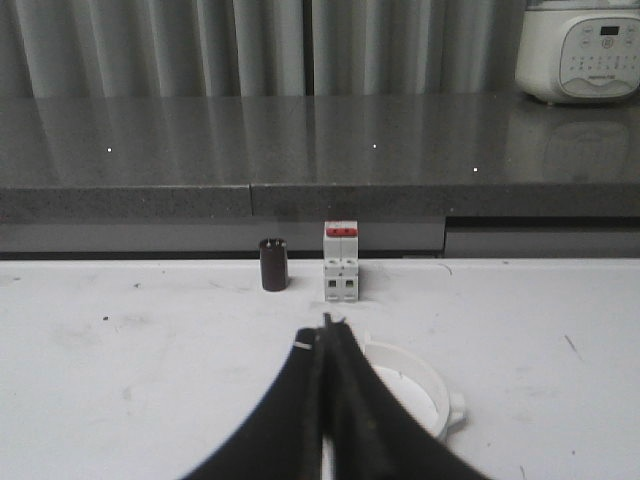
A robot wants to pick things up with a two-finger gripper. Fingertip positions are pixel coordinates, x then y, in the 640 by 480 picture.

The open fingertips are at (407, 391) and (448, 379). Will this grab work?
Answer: Yes

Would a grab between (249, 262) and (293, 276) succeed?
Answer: Yes

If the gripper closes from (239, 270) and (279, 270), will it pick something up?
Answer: No

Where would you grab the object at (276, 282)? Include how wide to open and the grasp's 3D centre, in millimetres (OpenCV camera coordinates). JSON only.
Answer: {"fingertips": [[249, 263], [299, 271]], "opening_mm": 60, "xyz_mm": [-47, 43, 536]}

